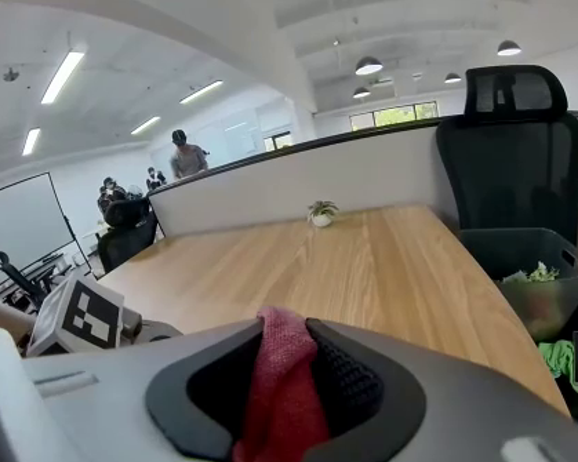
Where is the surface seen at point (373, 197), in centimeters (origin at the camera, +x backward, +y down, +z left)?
(-66.7, -11.1, -28.6)

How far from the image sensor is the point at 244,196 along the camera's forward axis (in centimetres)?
80.3

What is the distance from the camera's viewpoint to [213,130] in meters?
5.089

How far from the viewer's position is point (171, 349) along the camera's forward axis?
0.066 m

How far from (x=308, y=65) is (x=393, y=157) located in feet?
18.428

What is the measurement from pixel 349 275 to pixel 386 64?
6.646 m

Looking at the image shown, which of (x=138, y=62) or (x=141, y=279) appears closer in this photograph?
(x=141, y=279)

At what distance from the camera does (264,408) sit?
3.02 inches

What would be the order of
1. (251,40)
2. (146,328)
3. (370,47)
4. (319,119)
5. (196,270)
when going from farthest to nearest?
(319,119) > (370,47) > (251,40) > (196,270) > (146,328)

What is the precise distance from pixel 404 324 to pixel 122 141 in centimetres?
729.0

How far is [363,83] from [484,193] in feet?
20.462

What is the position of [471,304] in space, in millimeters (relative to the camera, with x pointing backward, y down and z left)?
(-233, 109, -261)

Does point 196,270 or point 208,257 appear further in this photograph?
point 208,257

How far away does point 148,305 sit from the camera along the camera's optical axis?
46.5cm

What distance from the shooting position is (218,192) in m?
0.829

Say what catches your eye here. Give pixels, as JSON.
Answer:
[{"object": "pink cloth", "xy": [275, 429]}]

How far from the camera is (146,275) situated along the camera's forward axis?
2.106ft

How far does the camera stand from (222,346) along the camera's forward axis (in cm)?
7.5
